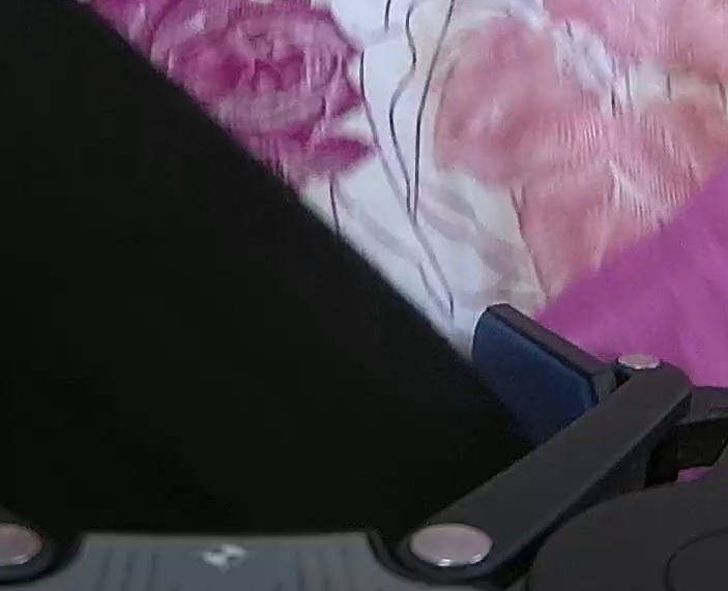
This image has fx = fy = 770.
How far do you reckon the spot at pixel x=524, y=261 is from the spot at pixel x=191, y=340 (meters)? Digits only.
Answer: 0.064
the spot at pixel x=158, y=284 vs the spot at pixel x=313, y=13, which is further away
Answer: spot at pixel x=313, y=13
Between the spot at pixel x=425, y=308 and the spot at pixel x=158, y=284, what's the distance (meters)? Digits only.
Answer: 0.048
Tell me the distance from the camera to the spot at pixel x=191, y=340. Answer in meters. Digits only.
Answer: 0.128
